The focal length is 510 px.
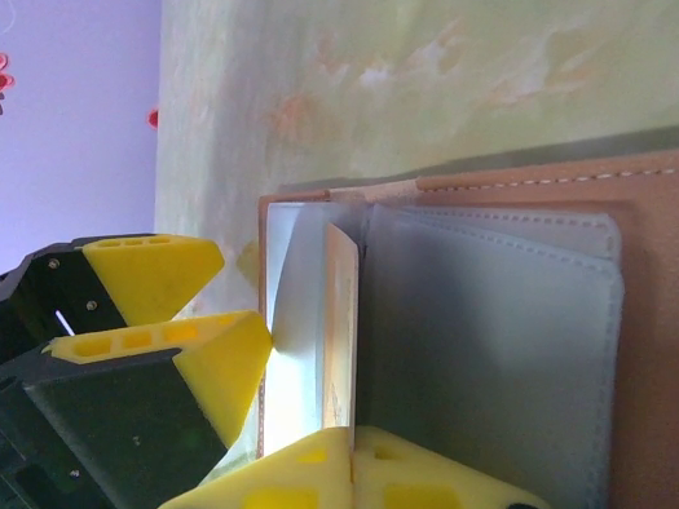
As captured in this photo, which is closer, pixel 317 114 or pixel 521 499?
pixel 521 499

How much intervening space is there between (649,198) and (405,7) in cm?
7.7

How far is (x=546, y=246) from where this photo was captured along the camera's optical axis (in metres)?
0.073

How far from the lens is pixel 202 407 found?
0.139 meters

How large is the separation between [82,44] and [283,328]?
62.1 cm

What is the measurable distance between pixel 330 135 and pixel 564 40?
0.277 feet

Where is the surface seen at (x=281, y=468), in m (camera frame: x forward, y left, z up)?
(0.075, 0.009, -0.032)

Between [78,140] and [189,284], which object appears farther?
[78,140]

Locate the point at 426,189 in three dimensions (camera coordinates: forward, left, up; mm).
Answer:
(103, -18, 13)

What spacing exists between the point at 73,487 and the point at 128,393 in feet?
0.112

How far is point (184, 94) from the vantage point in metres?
0.412

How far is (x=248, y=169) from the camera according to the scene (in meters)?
0.232

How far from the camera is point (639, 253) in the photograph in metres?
0.061

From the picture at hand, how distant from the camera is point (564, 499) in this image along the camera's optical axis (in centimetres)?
6.9

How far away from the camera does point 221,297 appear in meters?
0.278

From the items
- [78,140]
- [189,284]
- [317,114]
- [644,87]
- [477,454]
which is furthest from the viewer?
[78,140]

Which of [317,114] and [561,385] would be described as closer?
[561,385]

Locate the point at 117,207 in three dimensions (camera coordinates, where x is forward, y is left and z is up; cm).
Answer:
(66.6, 29.5, 6.3)

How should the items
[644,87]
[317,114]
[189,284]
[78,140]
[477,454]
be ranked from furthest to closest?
[78,140] > [189,284] > [317,114] > [477,454] > [644,87]

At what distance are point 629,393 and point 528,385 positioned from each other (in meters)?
0.016

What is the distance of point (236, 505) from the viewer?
0.220 feet

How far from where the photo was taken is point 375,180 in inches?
4.94

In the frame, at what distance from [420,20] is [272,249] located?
89 mm
